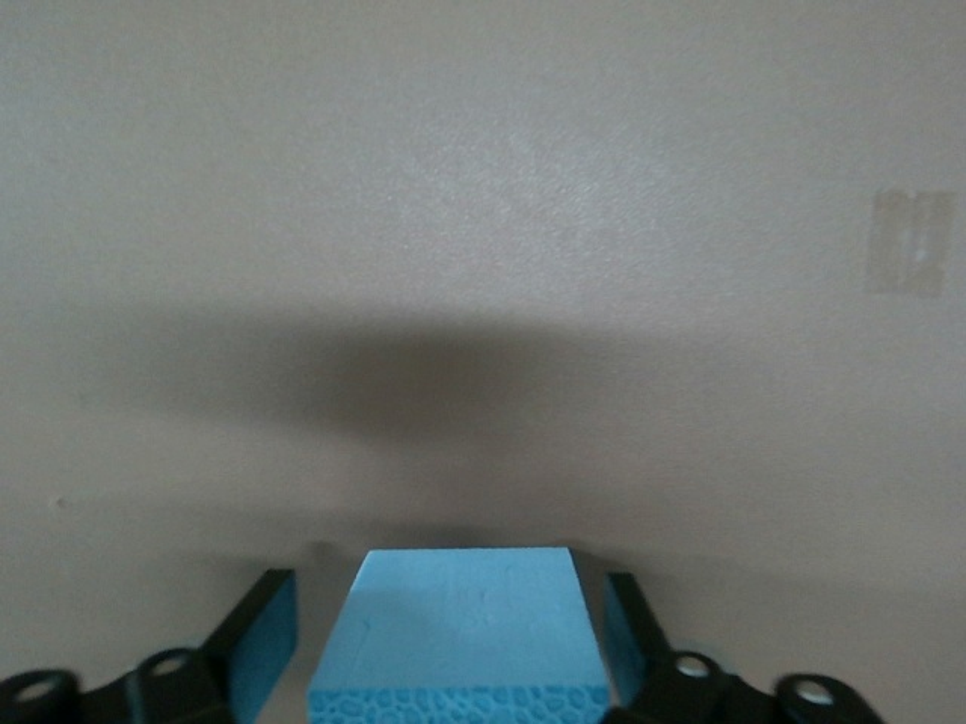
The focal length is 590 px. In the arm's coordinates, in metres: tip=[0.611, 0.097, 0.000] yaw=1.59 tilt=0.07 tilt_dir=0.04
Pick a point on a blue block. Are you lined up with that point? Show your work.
Blue block: pixel (461, 631)
Spot straight below the gripper: (451, 589)
Gap right in the picture ≈ 0.004 m
Gap up in the picture ≈ 0.006 m (as if seen from straight overhead; perspective puts the point's pixel below the landing spot)
Picture right, in the arm's axes = (cos(yaw), sin(yaw)) = (cos(1.59), sin(1.59)) = (-0.019, 1.000)
Picture up, in the arm's axes = (-sin(yaw), cos(yaw)) = (-1.000, -0.019)
Move = gap right × picture right + gap up × picture up = 0.004 × (-0.019, 1.000) + 0.006 × (-1.000, -0.019) = (-0.006, 0.004) m
Goal = tip + move = (0.611, 0.097) + (-0.006, 0.004) = (0.605, 0.101) m
Distance to move = √((-0.006)² + 0.004²) = 0.007 m
Lined up (within 0.02 m)? 0.007 < 0.02, so yes
